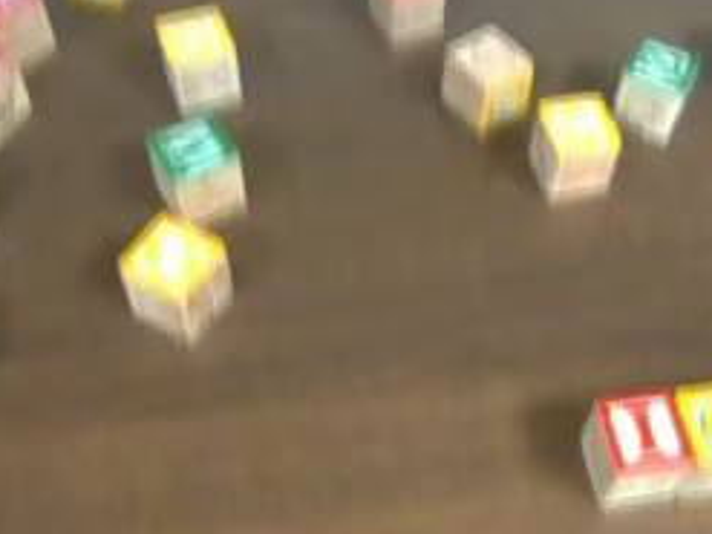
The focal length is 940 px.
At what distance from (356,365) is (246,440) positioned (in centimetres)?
5.3

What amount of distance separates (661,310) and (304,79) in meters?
0.213

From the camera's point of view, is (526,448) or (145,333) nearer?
(526,448)

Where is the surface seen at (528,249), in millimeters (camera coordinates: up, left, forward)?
(8, -78, 417)

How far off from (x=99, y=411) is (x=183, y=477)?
0.045 metres

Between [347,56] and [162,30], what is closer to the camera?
[162,30]

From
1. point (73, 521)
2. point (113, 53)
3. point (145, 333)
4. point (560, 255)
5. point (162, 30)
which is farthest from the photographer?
point (113, 53)

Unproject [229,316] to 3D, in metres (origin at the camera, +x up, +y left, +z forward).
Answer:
(-0.021, 0.052, 0.396)

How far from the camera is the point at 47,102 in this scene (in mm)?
473

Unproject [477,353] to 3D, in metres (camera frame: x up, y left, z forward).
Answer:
(-0.036, -0.051, 0.384)

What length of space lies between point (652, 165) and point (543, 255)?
0.083 metres

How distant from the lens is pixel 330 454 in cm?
35.6

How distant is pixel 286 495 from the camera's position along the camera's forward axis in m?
0.346

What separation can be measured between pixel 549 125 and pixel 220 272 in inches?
6.40

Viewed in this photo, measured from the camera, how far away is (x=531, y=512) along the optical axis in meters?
0.341

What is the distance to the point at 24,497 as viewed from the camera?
1.136 feet

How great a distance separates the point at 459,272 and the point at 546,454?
9.3 cm

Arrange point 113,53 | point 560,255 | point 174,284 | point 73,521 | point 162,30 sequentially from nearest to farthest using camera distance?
point 73,521 → point 174,284 → point 560,255 → point 162,30 → point 113,53

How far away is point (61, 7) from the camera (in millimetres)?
516

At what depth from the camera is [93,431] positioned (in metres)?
0.363

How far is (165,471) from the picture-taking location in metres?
0.352

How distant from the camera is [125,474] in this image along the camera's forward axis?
0.351 meters
